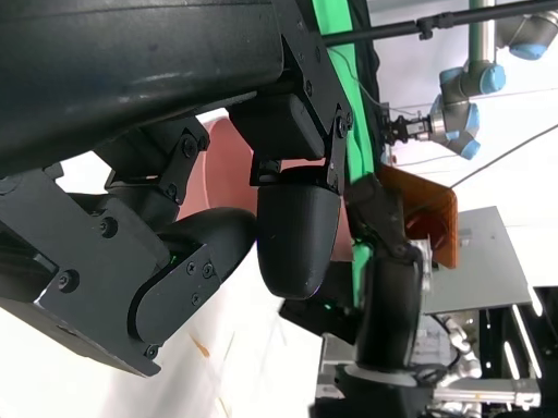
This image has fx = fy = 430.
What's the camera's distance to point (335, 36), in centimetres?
Looks like 79.6 centimetres.
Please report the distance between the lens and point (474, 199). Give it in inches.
Close to 94.0 inches.
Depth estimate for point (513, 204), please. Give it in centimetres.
About 235.1 centimetres.
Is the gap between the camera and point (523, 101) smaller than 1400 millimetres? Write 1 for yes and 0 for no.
0
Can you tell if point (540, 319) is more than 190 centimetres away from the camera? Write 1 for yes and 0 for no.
1
